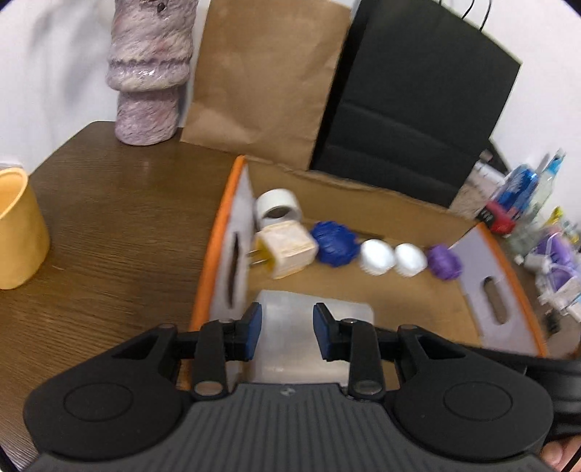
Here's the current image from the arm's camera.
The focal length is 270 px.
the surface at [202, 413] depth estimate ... 4.9 centimeters
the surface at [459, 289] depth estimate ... 31.4 centimeters
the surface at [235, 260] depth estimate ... 20.3 centimeters
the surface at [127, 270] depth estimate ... 21.4 centimeters
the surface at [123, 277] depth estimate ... 20.8 centimeters
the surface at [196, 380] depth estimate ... 6.2 centimeters
